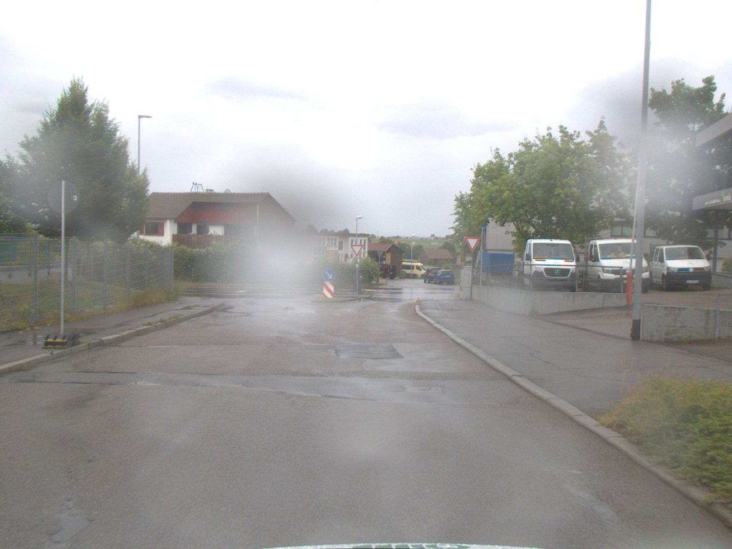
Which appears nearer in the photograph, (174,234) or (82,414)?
(82,414)

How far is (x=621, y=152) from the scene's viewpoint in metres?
38.6

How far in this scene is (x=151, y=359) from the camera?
1292 cm

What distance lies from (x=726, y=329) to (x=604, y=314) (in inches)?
348

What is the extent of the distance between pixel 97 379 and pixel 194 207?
67.9 meters

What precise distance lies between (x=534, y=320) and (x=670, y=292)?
10.00 meters

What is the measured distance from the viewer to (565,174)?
37.9 metres

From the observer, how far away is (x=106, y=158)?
27418 mm

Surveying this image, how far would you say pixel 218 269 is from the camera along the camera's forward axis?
6545cm

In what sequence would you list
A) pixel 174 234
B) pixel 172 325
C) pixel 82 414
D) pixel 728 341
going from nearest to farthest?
pixel 82 414, pixel 728 341, pixel 172 325, pixel 174 234

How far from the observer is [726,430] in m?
5.71

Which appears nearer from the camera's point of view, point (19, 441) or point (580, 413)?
point (19, 441)

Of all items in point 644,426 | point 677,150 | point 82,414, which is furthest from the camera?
point 677,150

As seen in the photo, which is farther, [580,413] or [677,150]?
[677,150]

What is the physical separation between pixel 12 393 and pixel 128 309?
15740 mm

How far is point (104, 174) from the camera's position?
27.6 m

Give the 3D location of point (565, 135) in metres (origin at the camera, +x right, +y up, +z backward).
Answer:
(11.01, 7.34, -40.64)

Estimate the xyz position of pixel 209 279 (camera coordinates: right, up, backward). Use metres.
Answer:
(-13.93, -0.41, -65.78)

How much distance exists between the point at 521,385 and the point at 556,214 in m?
28.4

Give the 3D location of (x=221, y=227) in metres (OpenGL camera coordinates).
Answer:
(-14.94, 4.59, -76.28)

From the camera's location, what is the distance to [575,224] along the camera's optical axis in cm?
3780

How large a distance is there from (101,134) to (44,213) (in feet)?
11.4

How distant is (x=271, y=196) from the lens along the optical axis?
74647 mm
